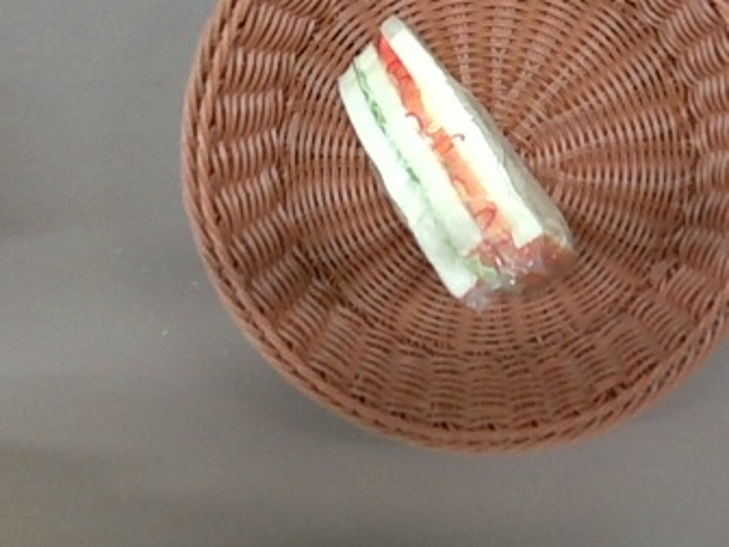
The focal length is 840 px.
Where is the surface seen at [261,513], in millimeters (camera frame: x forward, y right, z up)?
(530, -62, -148)

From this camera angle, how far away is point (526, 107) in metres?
0.43

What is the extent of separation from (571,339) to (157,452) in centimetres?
25.9

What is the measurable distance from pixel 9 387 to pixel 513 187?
34.4 cm

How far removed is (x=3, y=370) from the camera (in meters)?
0.53

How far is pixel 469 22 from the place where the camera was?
428mm

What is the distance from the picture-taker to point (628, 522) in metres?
0.50

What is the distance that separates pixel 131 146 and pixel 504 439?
256mm

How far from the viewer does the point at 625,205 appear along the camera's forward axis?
0.43 meters

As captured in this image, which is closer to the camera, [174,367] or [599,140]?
[599,140]

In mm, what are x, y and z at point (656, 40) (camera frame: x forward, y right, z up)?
(416, 149, 120)

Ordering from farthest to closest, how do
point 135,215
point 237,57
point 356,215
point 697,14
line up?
1. point 135,215
2. point 356,215
3. point 237,57
4. point 697,14

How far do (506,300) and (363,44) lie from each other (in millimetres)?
154

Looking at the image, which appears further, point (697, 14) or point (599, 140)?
point (599, 140)

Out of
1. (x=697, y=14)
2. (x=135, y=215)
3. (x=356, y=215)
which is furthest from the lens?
(x=135, y=215)

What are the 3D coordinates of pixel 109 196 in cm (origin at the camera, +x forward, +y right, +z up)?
(49.4, -13.8, 4.2)

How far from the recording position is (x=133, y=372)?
1.702ft

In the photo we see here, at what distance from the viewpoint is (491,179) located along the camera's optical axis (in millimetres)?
347

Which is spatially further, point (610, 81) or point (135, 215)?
point (135, 215)

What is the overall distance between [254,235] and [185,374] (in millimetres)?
112

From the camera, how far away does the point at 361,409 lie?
44.2 cm

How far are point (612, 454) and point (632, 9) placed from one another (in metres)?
0.25

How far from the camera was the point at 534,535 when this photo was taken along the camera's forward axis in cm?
50.8
